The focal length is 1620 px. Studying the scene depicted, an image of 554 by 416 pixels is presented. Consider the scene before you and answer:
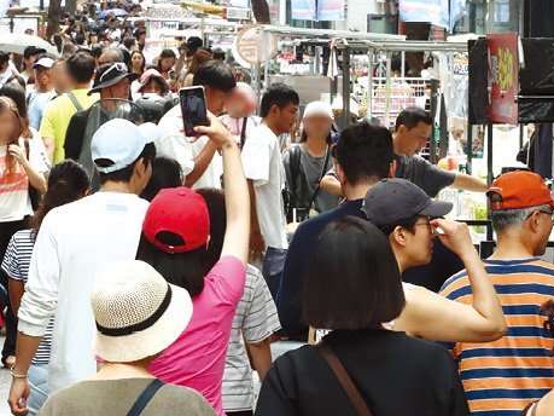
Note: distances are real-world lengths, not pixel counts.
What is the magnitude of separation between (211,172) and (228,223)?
5.29m

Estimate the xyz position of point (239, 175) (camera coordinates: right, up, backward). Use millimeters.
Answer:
(-133, 113, -5759)

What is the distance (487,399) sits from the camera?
595 cm

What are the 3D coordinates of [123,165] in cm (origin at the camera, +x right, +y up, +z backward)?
(-60, 17, -635)

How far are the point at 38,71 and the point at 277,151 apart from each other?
320 inches

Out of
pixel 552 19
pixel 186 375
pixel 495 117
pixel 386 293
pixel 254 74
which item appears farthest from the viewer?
pixel 254 74

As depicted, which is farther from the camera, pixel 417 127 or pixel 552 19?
pixel 552 19

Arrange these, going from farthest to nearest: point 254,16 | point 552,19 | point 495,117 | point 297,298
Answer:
point 254,16 > point 552,19 > point 495,117 > point 297,298

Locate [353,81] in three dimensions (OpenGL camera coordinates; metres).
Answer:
(0.97, 1.61, -20.84)

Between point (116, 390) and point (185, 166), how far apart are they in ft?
20.4

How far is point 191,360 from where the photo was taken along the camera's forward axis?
533 cm

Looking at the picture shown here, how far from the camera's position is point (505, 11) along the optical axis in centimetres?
3187

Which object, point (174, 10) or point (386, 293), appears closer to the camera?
point (386, 293)

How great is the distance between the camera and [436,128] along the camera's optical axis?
58.0ft

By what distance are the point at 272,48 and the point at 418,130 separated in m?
9.95

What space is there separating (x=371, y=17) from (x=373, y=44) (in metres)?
32.0

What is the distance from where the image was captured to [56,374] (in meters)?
6.25

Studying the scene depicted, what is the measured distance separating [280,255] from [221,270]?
428 centimetres

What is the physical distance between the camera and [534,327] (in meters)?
5.96

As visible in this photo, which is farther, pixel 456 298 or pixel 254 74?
pixel 254 74

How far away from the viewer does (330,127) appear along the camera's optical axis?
454 inches

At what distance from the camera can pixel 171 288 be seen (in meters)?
4.64

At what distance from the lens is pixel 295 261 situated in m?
6.92
